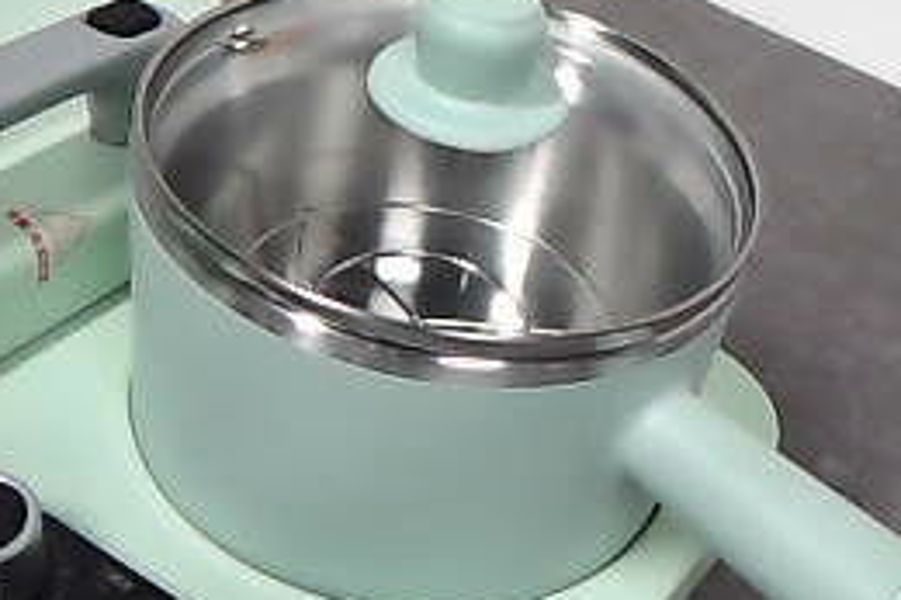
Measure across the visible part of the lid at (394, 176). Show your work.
Actual size ≈ 15.3 cm
Edge pixels: (136, 176), (753, 176)
Apparent size = 753 - 136 = 617 px
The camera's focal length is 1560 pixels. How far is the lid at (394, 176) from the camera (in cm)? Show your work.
Distance from the camera = focal length * actual size / apparent size = 1560 * 15.3 / 617 = 38.7 cm
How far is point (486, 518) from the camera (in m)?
0.37
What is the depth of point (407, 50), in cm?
37.4
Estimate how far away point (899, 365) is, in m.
0.60
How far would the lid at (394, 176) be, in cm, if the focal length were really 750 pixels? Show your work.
Distance from the camera = focal length * actual size / apparent size = 750 * 15.3 / 617 = 18.6 cm
